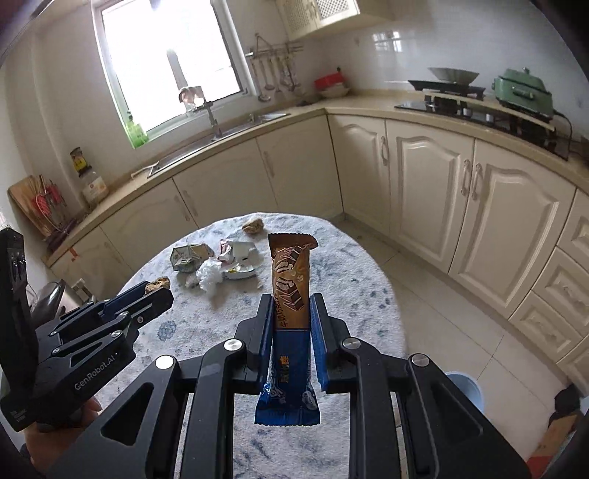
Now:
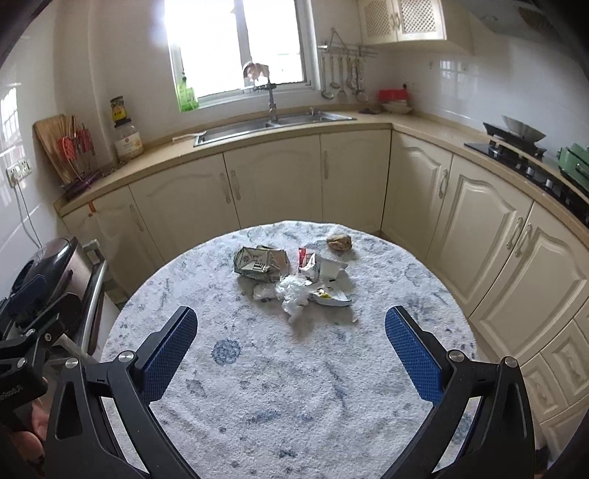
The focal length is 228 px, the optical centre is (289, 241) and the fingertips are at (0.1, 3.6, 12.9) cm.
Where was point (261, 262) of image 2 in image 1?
[186, 256]
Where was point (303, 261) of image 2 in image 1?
[223, 249]
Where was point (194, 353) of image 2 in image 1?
[146, 336]
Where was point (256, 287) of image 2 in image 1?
[187, 277]
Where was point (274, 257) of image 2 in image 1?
[194, 250]
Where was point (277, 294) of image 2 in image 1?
[197, 278]
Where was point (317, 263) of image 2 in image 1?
[232, 248]
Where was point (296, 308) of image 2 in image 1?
[209, 285]
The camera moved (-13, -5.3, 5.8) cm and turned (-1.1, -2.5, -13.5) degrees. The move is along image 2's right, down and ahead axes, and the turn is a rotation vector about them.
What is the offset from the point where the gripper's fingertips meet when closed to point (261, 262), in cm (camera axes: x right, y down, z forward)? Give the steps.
Match in image 1: (186, 256)
Lens distortion: too large to triangulate
Estimated depth ≈ 33.5 cm
Right of the camera = (x - centre x) * depth / focal length = (261 - 289) * 33.5 / 228 = -4.1 cm
Down from the camera = (y - centre y) * depth / focal length = (262 - 241) * 33.5 / 228 = 3.1 cm
Offset = (right, down, depth) - fingertips = (-4.1, 3.1, 33.5) - (0.1, 3.6, 12.9) = (-4.2, -0.5, 20.6) cm
Between the fingers? no
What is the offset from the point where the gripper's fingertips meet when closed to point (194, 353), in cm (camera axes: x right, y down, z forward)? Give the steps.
Match in image 1: (146, 336)
Lens distortion: significant, but it mostly cancels in the depth
Corrected for the turn = (146, 336) rotated by (1.1, 2.5, 13.5) degrees = (143, 295)
Shift in y = 295 - 353 = -58 px
Pixels from centre = 295 - 241 = 54 px
Depth = (focal length * move down - pixels from centre * move ahead) / shift = (228 * (-5.3) - 54 * 5.8) / (-58) = (-1208.4 - 313.2) / (-58) = -1521.6 / (-58) = 26.2 cm
Right of the camera ≈ -12.9 cm
Down from the camera ≈ 15.1 cm
Offset = (right, down, depth) - fingertips = (-12.9, 15.1, 26.2) - (0.1, 3.6, 12.9) = (-13.0, 11.5, 13.3) cm
Between the fingers? no
